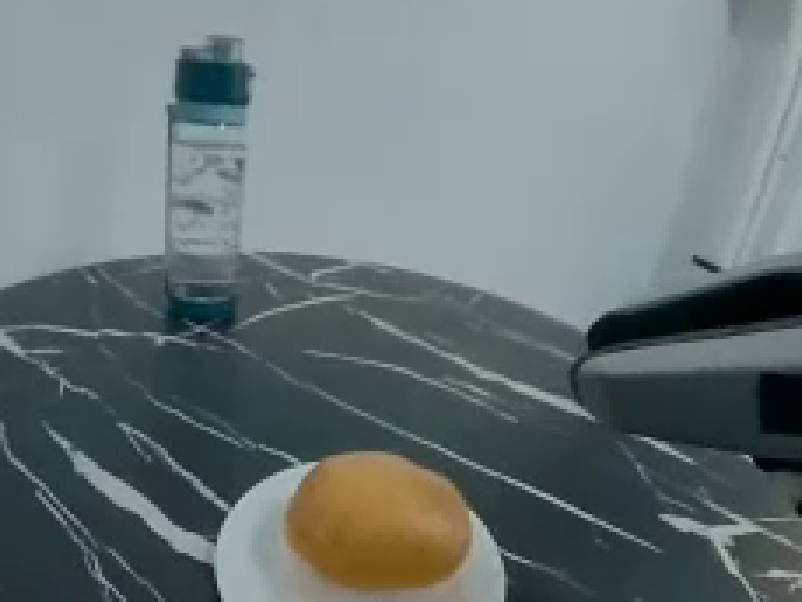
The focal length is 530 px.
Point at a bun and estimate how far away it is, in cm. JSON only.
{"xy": [372, 519], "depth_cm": 23.6}
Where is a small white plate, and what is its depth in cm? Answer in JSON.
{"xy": [264, 582], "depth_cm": 24.5}
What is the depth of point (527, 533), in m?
0.324
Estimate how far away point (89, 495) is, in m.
0.286
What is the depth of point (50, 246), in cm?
62.3
